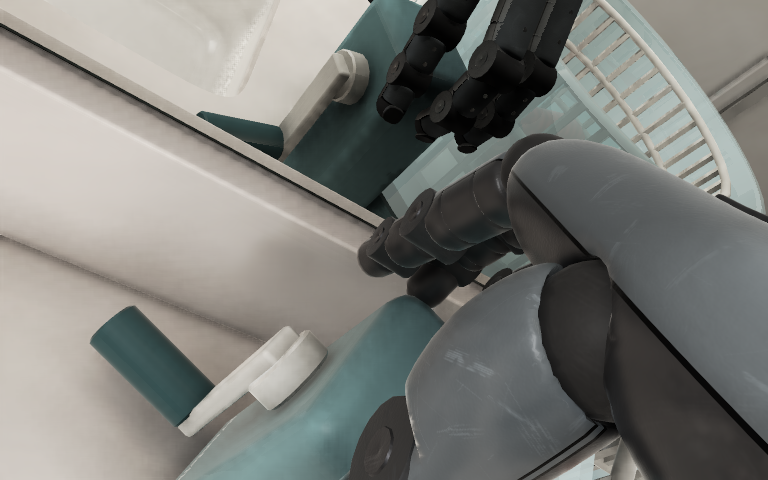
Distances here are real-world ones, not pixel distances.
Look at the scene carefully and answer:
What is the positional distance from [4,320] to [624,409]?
26.7 cm

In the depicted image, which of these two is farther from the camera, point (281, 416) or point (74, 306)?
point (74, 306)

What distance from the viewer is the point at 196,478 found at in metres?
0.21

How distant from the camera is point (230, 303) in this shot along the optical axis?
30.0 cm

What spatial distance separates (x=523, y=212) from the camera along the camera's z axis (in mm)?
113

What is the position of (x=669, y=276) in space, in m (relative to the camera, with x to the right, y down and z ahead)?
(0.036, 0.005, 0.072)

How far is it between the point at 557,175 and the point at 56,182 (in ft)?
0.71

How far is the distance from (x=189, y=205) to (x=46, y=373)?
0.10m

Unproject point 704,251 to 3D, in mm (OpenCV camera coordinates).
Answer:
(40, 1, 73)

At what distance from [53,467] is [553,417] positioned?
23.0cm

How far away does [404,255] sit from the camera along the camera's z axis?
18.4 centimetres

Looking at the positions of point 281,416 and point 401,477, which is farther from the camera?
point 281,416

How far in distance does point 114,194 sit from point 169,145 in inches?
1.49

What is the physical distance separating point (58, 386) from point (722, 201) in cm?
26.2

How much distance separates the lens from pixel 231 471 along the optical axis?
182mm

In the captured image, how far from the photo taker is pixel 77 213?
0.26 metres

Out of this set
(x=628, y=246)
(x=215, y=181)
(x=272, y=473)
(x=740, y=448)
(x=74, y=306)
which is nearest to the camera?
(x=740, y=448)

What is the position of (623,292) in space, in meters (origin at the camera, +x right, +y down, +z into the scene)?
(0.032, 0.007, 0.077)

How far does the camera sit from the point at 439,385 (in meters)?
0.09

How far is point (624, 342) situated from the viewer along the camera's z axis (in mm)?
73

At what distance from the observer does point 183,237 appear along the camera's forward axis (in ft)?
0.86

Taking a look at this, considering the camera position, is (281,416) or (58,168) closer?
(281,416)

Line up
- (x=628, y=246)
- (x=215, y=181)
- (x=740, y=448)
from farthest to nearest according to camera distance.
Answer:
1. (x=215, y=181)
2. (x=628, y=246)
3. (x=740, y=448)
